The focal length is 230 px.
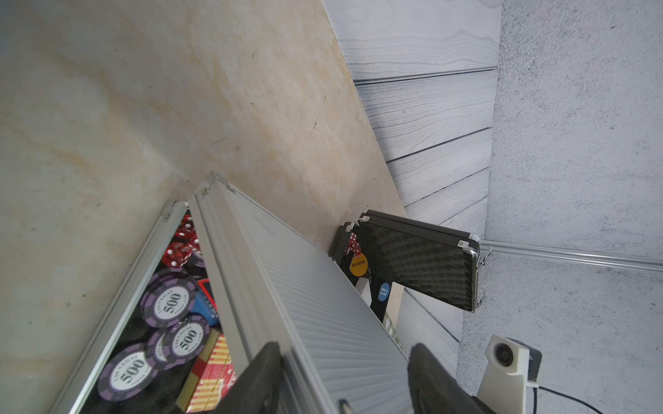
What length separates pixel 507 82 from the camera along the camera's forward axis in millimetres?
402

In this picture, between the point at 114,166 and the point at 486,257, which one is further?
the point at 486,257

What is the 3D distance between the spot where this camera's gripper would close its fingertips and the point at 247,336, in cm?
4.4

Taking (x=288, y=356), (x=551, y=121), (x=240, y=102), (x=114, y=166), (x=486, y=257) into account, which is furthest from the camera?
(x=486, y=257)

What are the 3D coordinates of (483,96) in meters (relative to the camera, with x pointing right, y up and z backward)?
(0.267, 0.214, -0.429)

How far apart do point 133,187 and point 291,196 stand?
0.184m

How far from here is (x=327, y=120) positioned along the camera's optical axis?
40.5 centimetres

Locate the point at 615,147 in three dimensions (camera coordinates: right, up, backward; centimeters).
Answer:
(51.9, 12.9, -43.7)

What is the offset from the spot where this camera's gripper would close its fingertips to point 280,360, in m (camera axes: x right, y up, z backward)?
(-0.023, -0.001, 0.005)

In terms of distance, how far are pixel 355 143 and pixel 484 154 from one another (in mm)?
313

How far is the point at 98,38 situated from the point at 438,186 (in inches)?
27.49

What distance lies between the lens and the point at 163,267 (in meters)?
0.195

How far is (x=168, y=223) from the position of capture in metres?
0.198

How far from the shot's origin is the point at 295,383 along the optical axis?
8.6 centimetres

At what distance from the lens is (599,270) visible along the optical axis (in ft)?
2.325

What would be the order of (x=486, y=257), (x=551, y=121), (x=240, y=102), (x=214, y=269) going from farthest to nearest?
(x=486, y=257) > (x=551, y=121) > (x=240, y=102) > (x=214, y=269)

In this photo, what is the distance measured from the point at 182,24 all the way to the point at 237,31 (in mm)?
59

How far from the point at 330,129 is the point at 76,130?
1.031 feet

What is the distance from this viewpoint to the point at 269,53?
0.291 meters

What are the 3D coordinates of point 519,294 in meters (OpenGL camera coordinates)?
(0.600, -0.232, -0.775)

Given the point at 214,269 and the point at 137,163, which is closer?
the point at 214,269

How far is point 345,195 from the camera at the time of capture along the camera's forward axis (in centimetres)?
47.5

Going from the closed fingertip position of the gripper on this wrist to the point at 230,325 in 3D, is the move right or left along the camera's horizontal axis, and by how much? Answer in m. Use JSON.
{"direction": "left", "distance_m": 0.054}

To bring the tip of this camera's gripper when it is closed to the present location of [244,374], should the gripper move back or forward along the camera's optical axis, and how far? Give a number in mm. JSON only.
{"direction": "back", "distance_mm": 21}

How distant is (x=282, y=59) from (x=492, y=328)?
0.912 m

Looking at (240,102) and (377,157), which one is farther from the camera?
(377,157)

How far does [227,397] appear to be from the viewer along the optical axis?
0.065 meters
